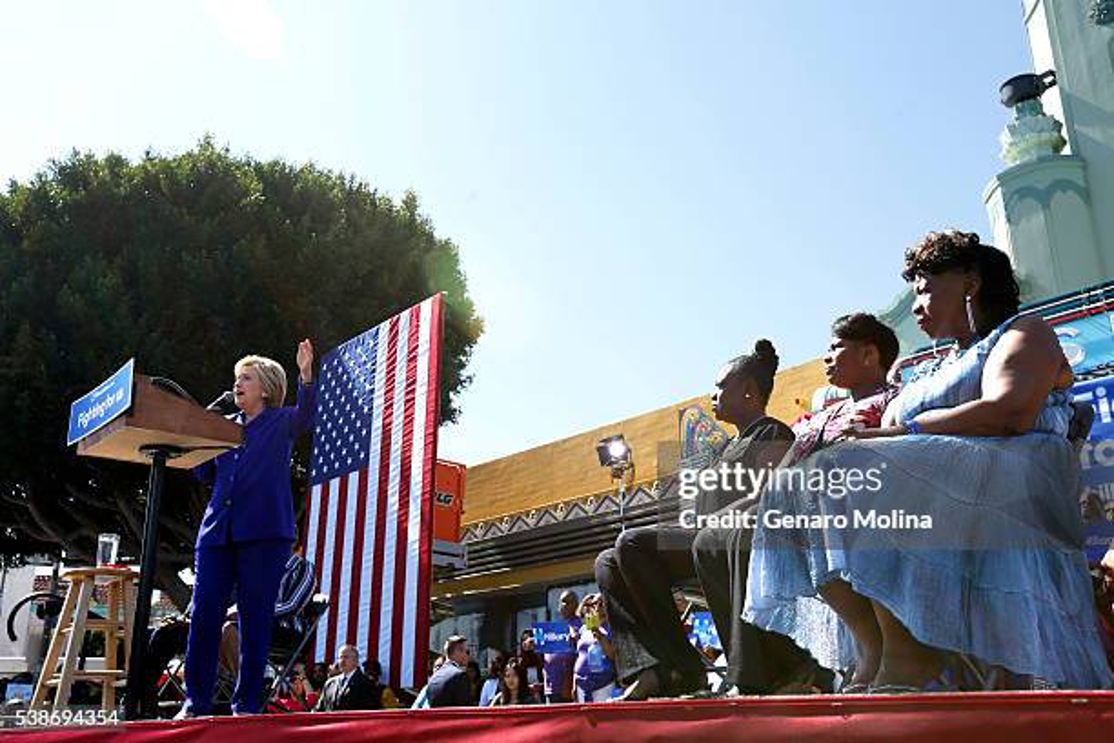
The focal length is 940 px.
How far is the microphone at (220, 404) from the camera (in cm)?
358.4
